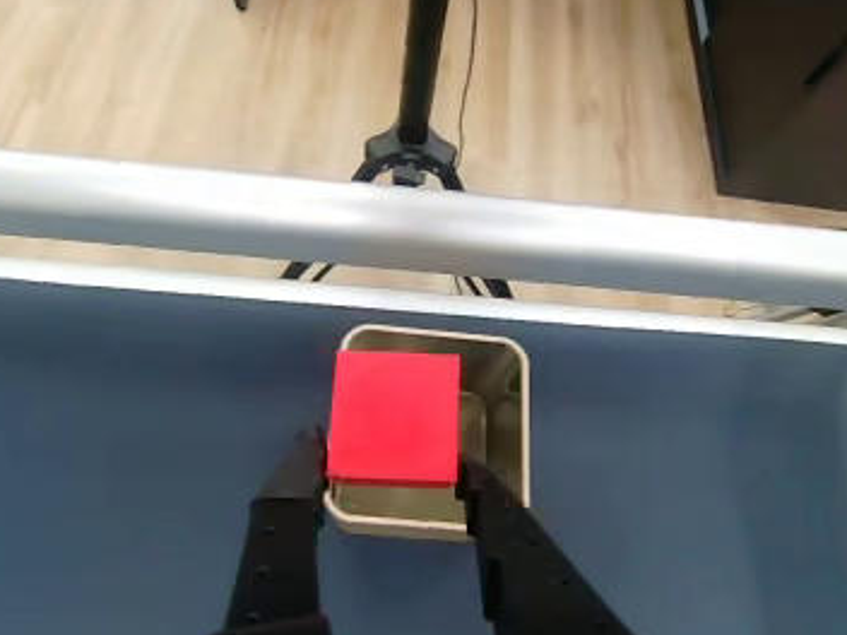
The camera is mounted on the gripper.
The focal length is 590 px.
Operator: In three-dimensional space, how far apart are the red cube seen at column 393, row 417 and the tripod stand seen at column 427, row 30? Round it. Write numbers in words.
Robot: Thirty-seven centimetres
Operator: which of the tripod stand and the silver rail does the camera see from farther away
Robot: The tripod stand
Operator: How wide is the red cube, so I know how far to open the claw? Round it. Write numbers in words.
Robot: Three centimetres
